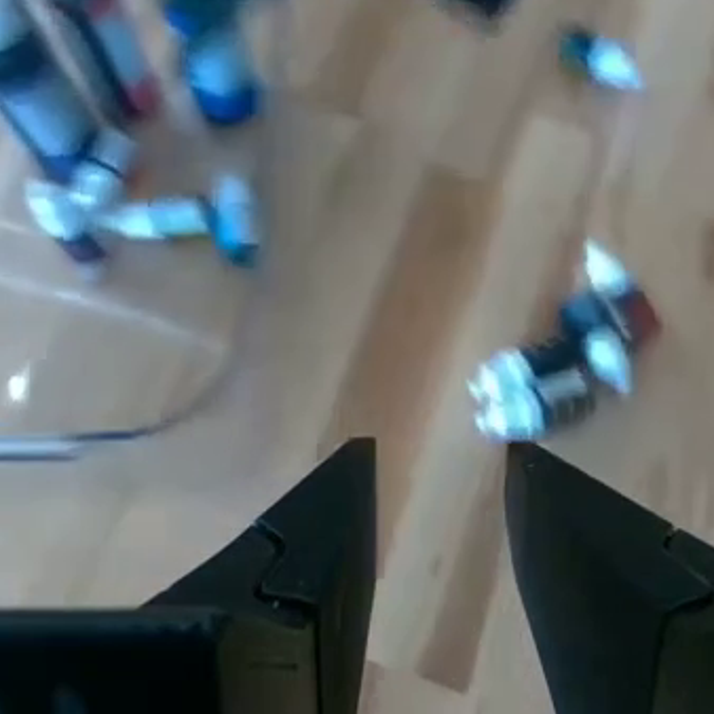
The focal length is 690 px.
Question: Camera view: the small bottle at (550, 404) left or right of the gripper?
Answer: Right.

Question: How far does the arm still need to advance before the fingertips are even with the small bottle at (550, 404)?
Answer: 16.9cm.

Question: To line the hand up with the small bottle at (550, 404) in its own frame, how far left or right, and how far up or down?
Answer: Right: 5.7cm; down: 6.2cm.

